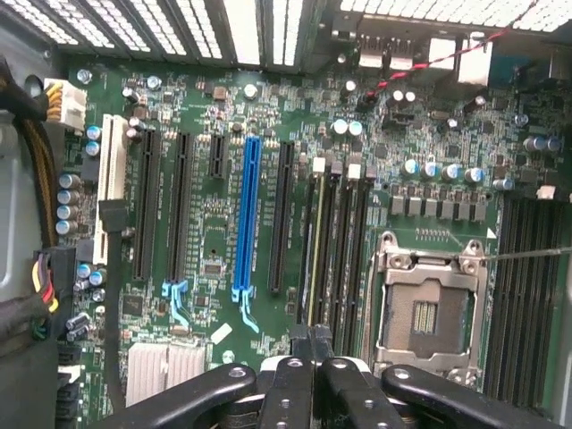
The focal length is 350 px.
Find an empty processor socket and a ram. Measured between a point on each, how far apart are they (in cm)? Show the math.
Empty processor socket: at (427, 314), depth: about 22.1 cm
Ram: at (314, 250), depth: about 21.7 cm
Offset across the image: about 8.3 cm
Depth offset = 22.1 - 21.7 = 0.4 cm
Distance = sqrt(offset across the image^2 + depth offset^2) = sqrt(8.3^2 + 0.4^2) = 8.3 cm
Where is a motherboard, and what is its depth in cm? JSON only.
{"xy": [214, 232], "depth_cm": 21.7}
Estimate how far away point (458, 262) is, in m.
0.219
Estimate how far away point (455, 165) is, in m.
0.212
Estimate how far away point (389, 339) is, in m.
0.219
